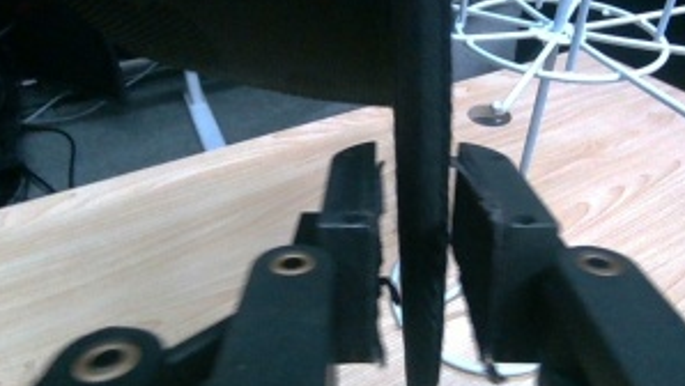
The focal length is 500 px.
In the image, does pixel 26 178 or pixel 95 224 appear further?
pixel 26 178

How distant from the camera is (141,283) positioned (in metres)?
0.391

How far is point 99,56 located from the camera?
148.0cm

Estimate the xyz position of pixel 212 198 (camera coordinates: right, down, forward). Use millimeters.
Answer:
(-118, 5, 467)

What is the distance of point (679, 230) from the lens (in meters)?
0.410

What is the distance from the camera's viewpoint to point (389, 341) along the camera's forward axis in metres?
0.345

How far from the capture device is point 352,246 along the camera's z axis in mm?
78

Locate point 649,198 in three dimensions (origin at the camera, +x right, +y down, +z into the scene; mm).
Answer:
(282, 5, 441)

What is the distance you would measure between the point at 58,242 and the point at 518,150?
1.425 ft

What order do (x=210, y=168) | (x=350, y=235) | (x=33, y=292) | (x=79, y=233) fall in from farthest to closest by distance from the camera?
(x=210, y=168) > (x=79, y=233) > (x=33, y=292) > (x=350, y=235)

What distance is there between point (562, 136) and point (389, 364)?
0.332 m

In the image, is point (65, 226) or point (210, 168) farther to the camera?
point (210, 168)

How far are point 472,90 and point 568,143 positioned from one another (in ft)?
0.474

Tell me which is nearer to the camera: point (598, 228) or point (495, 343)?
point (495, 343)

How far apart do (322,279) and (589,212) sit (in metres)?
0.423

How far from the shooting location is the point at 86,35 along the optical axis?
146.8cm

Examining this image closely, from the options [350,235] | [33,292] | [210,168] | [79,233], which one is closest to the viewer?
[350,235]

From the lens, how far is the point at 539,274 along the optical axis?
0.255ft

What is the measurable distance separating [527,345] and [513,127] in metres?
0.495

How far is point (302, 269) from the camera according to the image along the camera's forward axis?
7.3 cm

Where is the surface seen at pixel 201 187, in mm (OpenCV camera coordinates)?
(-133, -6, 481)

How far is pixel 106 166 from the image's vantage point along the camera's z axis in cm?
151.8

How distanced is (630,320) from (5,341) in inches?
16.07
